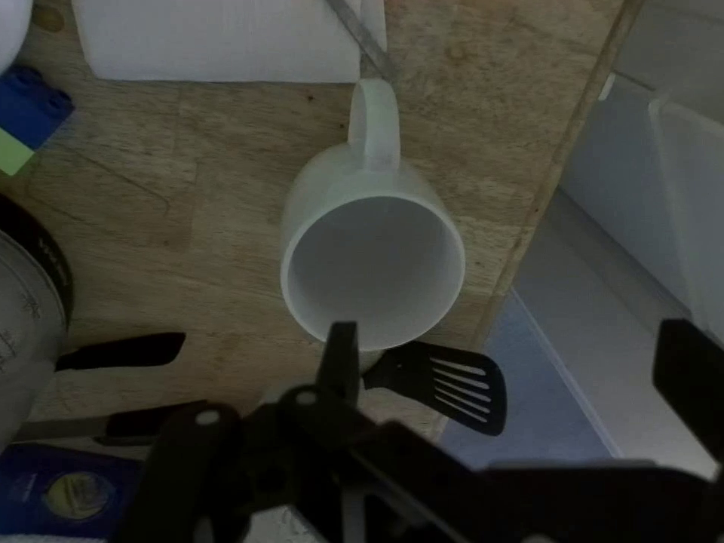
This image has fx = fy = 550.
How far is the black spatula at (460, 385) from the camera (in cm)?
42.8
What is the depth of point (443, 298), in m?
0.29
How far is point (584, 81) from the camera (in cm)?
35.4
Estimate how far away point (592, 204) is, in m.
0.81
